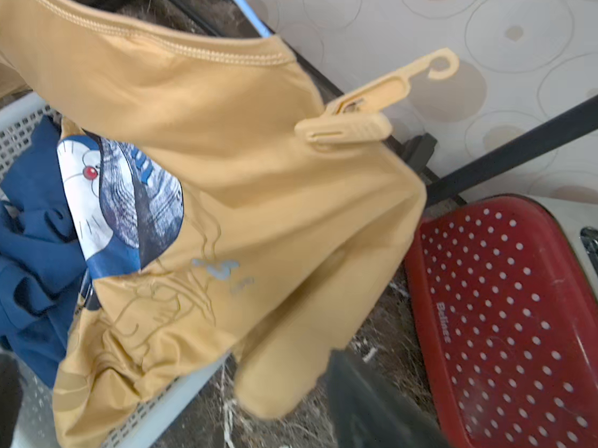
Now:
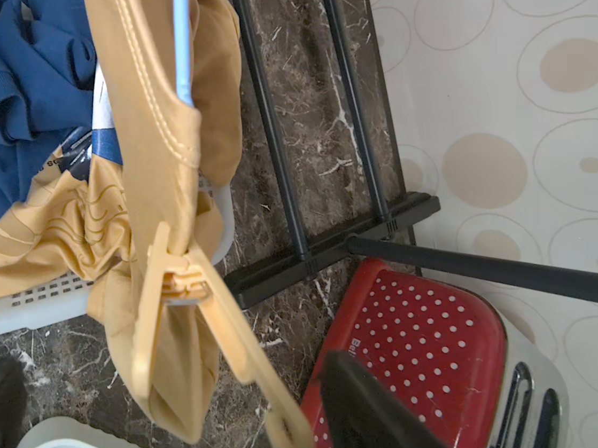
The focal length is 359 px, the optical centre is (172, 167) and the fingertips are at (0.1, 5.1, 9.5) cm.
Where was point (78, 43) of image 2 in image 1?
[51, 211]
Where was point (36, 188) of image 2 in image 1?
[70, 338]
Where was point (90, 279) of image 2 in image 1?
[157, 392]
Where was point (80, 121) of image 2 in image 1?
[82, 265]
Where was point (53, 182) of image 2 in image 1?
[78, 324]
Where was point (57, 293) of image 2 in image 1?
[137, 422]
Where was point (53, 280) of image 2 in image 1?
[130, 414]
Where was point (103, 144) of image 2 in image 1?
[102, 266]
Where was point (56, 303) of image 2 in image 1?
[140, 430]
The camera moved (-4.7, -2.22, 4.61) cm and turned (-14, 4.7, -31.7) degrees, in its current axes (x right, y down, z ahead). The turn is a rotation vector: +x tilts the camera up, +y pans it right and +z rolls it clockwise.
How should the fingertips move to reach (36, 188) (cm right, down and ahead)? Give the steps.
Same point in image 1: (70, 338)
Lens distortion: small, but non-square pixels can throw off triangulation
Estimated depth ≈ 26.7 cm
Right of the camera = (x − centre x) × depth ÷ focal length = (36 − 172) × 26.7 ÷ 359 = -10.1 cm
Down from the camera = (y − centre y) × depth ÷ focal length = (188 − 167) × 26.7 ÷ 359 = 1.6 cm
Offset = (right, down, depth) − fingertips = (-10.1, 1.6, 26.7) − (0.1, 5.1, 9.5) = (-10.2, -3.5, 17.2) cm
Would the fingertips close on that exact spot? no
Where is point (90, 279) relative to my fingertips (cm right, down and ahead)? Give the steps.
Same point in image 1: (157, 392)
Lens distortion: small, but non-square pixels can throw off triangulation
Estimated depth ≈ 32.4 cm
Right of the camera ≈ -7.4 cm
Down from the camera ≈ 9.5 cm
Offset = (right, down, depth) − fingertips = (-7.4, 9.5, 32.4) − (0.1, 5.1, 9.5) = (-7.5, 4.4, 22.9) cm
Would the fingertips close on that exact spot? no
